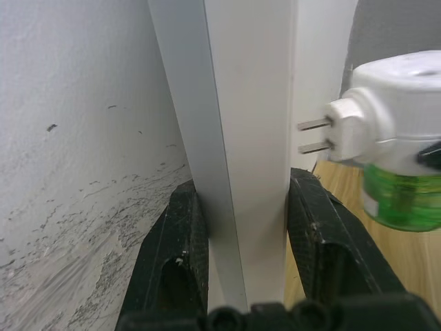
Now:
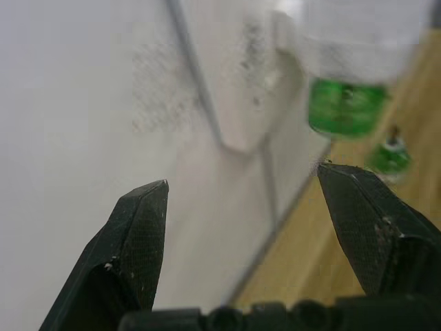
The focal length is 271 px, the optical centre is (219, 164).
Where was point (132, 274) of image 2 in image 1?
on the gripper
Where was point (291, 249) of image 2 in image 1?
out of view
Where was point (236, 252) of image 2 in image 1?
out of view
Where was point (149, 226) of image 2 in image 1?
on the gripper
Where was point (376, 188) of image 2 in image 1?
on the gripper
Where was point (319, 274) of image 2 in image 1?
out of view
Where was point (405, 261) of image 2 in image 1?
on the gripper
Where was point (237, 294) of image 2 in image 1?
out of view
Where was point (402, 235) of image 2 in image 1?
on the gripper
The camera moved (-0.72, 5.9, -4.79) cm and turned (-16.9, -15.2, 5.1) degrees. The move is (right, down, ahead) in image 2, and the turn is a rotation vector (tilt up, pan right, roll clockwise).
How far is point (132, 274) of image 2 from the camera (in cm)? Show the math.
Same point in image 1: it moves with the camera, so can't triangulate
Depth by eye: about 6.6 cm
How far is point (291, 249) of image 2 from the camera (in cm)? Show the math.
Same point in image 1: out of view, so can't triangulate
Depth by eye: about 32.2 cm
